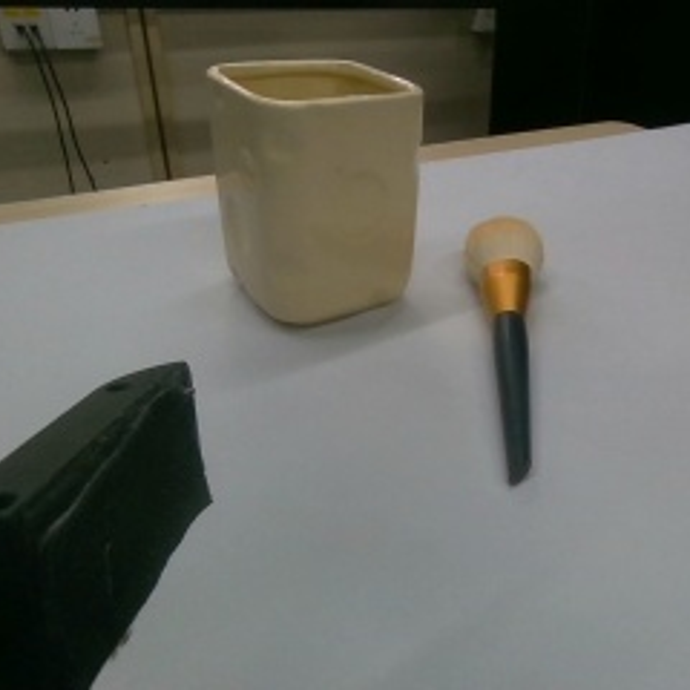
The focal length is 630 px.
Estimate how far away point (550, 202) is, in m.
0.477
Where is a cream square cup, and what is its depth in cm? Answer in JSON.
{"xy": [314, 182], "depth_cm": 26.4}
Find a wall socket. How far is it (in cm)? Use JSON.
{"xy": [47, 27], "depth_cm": 118.5}
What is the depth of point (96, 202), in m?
0.471
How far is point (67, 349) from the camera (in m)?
0.282
